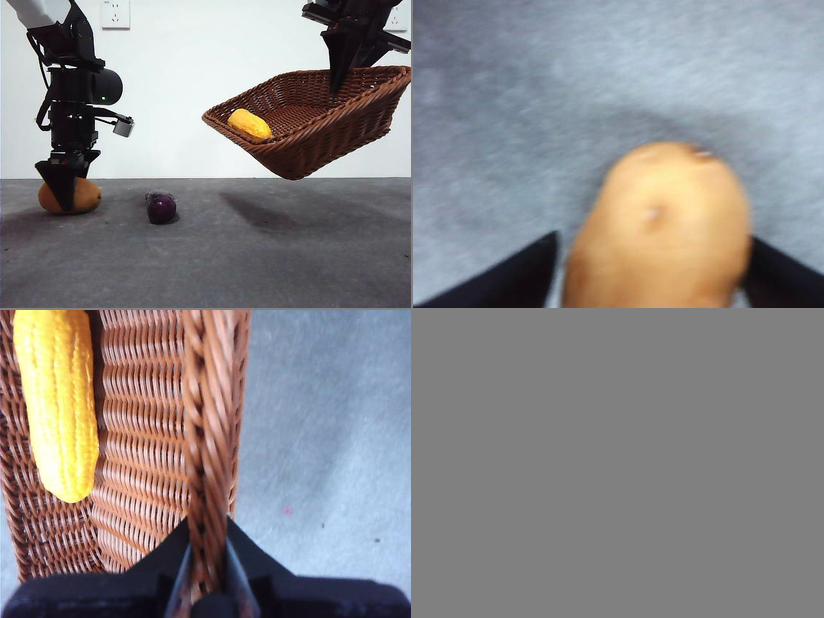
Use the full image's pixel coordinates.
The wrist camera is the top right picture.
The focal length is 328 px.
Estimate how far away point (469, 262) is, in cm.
18.9
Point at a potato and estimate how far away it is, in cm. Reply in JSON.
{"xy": [658, 254], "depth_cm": 8.9}
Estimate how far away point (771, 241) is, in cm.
15.5
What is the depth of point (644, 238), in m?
0.091
